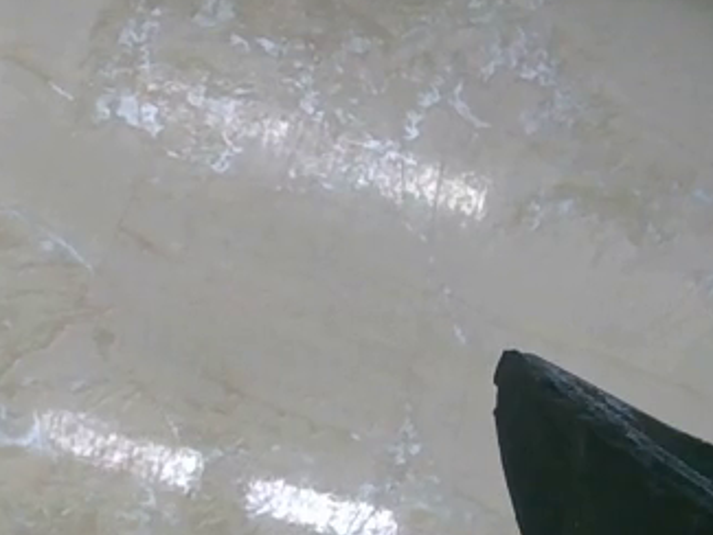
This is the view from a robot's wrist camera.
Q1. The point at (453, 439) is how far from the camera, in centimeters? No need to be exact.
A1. I'd say 42 cm.

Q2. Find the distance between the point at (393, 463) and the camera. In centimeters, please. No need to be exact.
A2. Close to 42 cm.

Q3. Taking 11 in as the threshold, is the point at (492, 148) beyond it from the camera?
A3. Yep.

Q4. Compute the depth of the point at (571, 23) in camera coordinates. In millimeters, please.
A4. About 409 mm from the camera.

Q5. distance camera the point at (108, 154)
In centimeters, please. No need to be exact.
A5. It's 39 cm away.

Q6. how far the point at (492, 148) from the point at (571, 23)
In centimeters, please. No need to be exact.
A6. It's about 6 cm.

